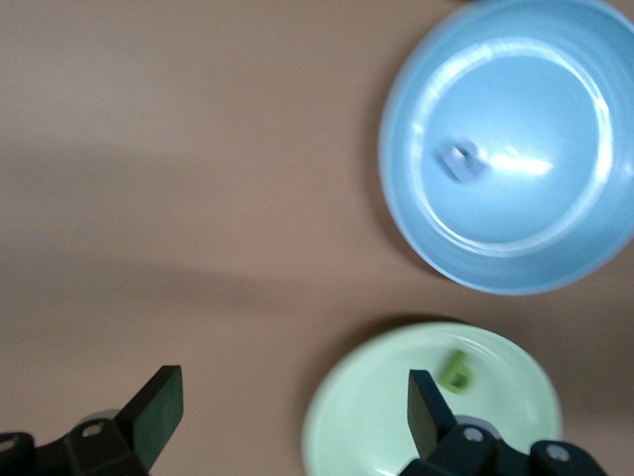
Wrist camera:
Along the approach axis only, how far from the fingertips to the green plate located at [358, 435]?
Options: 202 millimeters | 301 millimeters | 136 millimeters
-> 136 millimeters
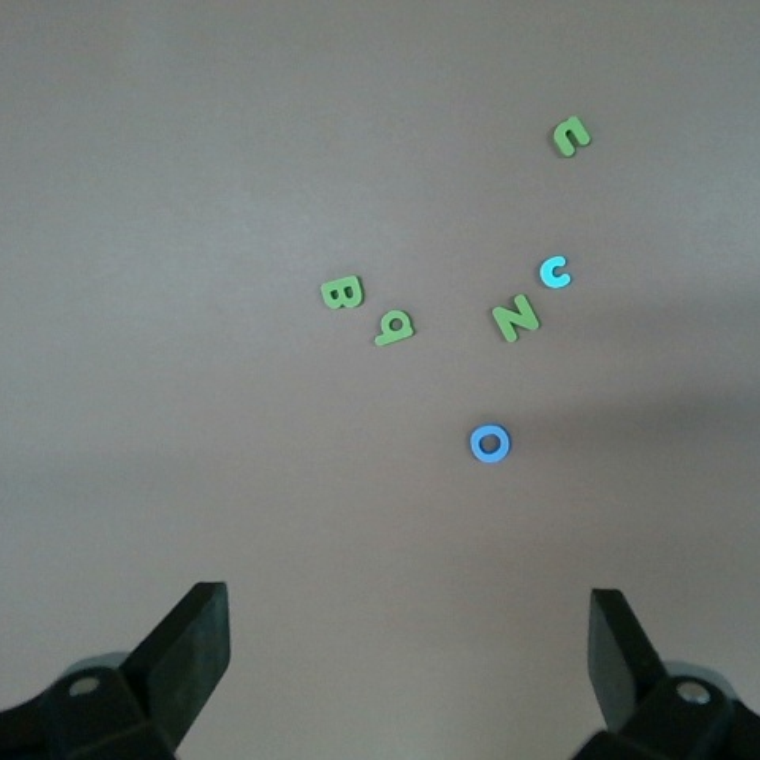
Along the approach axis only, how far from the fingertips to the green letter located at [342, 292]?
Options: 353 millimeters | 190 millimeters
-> 353 millimeters
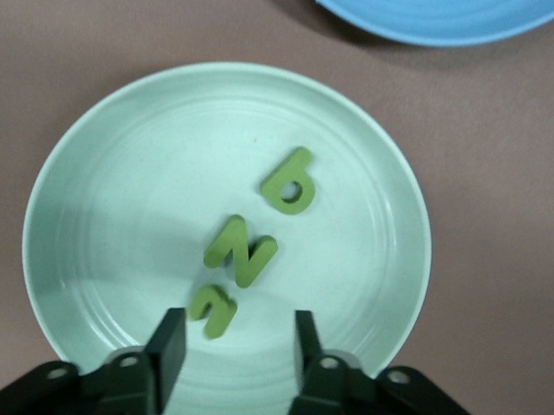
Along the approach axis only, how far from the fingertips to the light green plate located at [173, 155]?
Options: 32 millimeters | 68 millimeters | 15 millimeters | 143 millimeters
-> 32 millimeters
